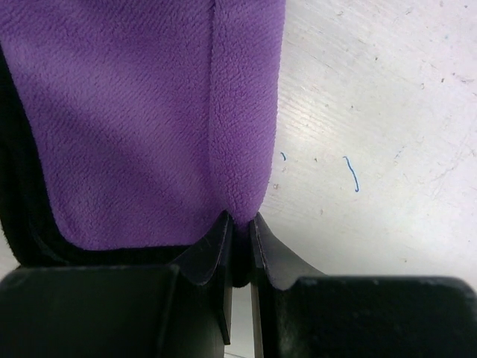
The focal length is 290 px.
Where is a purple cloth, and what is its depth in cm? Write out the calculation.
Pixel: (147, 96)
Endpoints: (30, 124), (274, 124)
Span in pixels = 274 − 30 = 244 px
Real span ≈ 10.7 cm
Distance = focal length × real span / span in pixels = 290 × 10.7 / 244 = 12.7 cm
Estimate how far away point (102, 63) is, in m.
0.127
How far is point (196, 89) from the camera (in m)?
0.133
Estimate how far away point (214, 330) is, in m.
0.067
